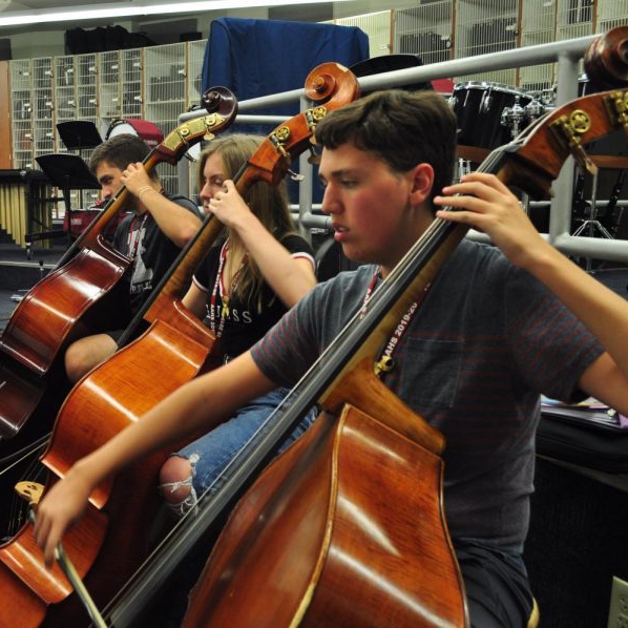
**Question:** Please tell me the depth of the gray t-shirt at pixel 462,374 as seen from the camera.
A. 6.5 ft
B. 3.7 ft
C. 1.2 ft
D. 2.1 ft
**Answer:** A

